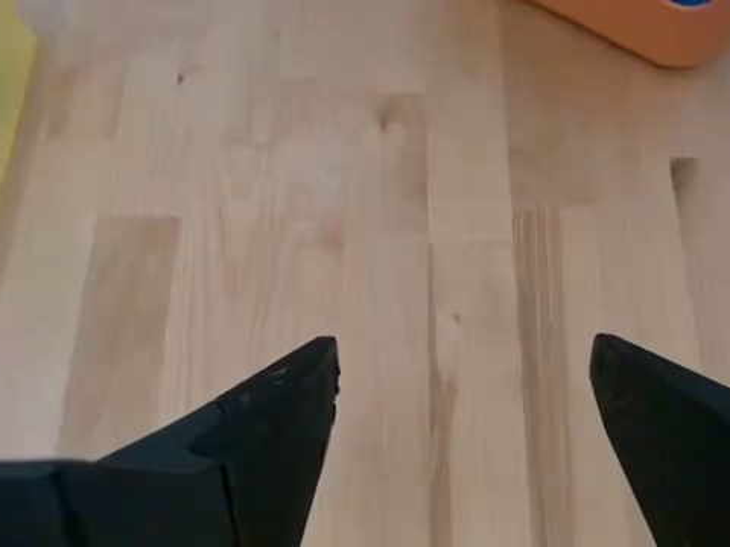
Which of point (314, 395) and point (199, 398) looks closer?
point (314, 395)

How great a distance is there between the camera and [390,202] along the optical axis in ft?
0.903

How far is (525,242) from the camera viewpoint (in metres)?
0.259

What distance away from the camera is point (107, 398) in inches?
10.37

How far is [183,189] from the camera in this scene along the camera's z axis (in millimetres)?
292

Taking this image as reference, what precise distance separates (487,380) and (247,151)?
18.7 centimetres

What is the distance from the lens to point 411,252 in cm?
26.5

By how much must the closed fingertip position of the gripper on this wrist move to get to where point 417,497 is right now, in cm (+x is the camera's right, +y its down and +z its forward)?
(0.3, 8.7, 12.4)

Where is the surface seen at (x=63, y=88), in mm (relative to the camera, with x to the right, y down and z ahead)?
(-183, -113, 321)

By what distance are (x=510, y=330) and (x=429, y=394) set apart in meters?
0.053

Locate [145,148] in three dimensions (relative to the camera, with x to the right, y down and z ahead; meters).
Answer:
(-0.127, -0.073, 0.303)

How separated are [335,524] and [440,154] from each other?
0.660 feet

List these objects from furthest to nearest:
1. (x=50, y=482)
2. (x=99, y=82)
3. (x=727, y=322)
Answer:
(x=99, y=82)
(x=727, y=322)
(x=50, y=482)

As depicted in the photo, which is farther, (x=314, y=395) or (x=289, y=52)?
(x=289, y=52)

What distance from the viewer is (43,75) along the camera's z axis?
1.067ft

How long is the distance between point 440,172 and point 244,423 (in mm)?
229

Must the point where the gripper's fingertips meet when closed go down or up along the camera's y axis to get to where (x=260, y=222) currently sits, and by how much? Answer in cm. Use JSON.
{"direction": "up", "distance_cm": 4.9}

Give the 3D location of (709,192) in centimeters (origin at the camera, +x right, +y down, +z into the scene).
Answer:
(19.2, -4.6, 25.5)

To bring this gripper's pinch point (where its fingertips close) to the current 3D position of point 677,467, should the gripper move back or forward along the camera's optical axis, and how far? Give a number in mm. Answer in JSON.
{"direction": "back", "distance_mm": 37}

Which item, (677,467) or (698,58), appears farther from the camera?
(698,58)

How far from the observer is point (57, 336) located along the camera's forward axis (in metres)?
0.276

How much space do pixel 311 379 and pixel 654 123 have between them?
0.275 meters

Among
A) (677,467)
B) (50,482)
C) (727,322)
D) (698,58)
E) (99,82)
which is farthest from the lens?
(99,82)

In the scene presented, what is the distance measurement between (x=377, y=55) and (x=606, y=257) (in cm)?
18.1

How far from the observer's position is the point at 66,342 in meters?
0.274

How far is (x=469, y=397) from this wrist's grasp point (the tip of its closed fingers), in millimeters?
143

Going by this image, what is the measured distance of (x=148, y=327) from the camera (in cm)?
27.1
